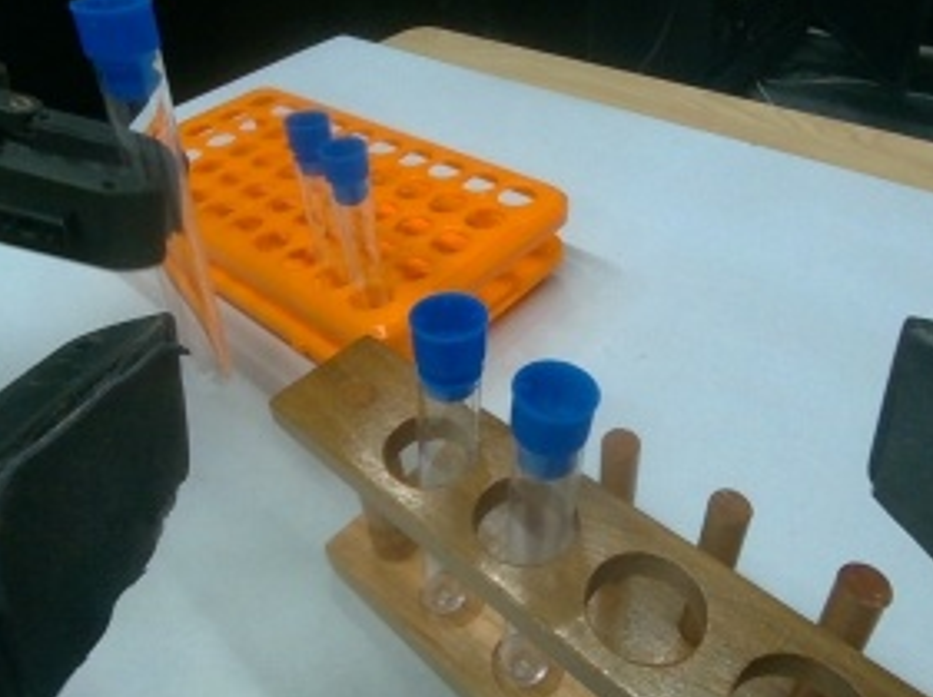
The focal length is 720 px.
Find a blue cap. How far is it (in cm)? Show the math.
Position in the image: (446, 316)
Edges: (448, 293), (448, 399)
Apparent span = 399 − 293 = 106 px
Real span ≈ 2.2 cm
Depth = focal length × real span / apparent span = 720 × 2.2 / 106 = 14.9 cm
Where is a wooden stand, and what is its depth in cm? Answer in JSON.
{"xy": [659, 628], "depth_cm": 14.2}
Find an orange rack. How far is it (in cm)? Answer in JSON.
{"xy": [473, 217], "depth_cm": 32.2}
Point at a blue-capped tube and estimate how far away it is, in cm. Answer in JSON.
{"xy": [114, 21], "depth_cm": 14.8}
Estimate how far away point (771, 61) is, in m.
1.940
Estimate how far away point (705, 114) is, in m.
0.515
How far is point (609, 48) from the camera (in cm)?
163.3
